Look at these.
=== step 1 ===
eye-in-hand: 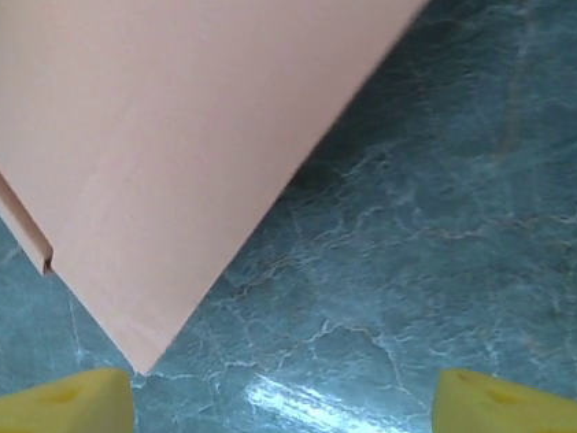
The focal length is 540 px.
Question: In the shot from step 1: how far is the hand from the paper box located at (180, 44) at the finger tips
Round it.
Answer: The fingertips are 7 centimetres from the paper box located at (180, 44).

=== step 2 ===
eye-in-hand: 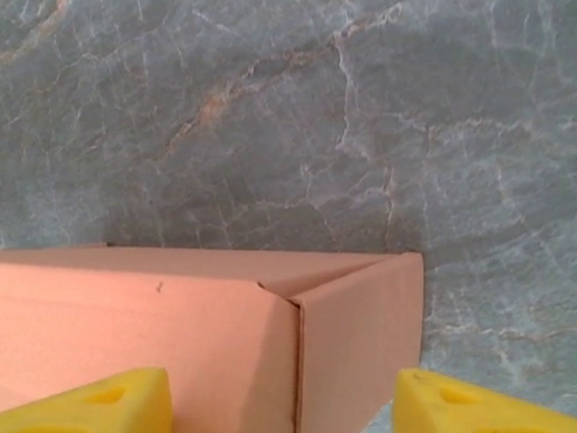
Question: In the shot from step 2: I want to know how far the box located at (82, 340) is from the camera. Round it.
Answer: It's about 12 centimetres away.

